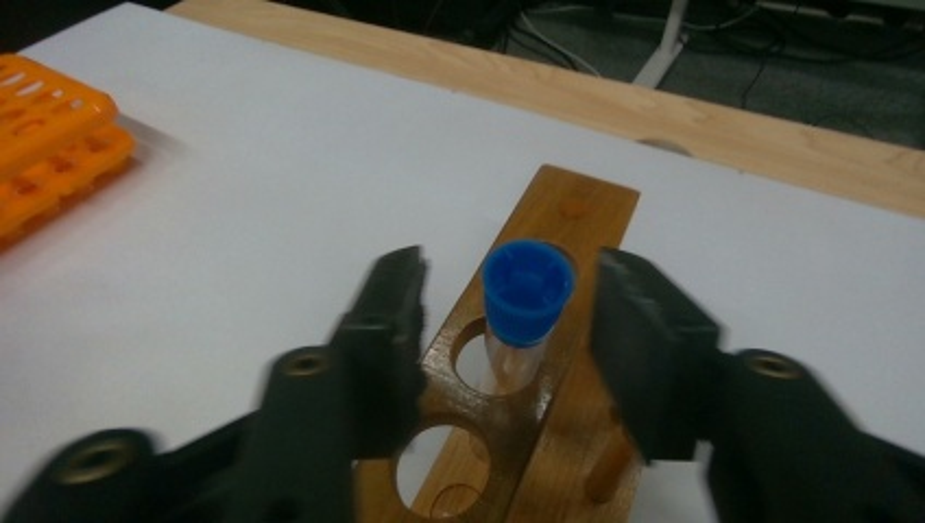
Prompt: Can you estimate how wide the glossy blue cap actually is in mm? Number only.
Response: 15

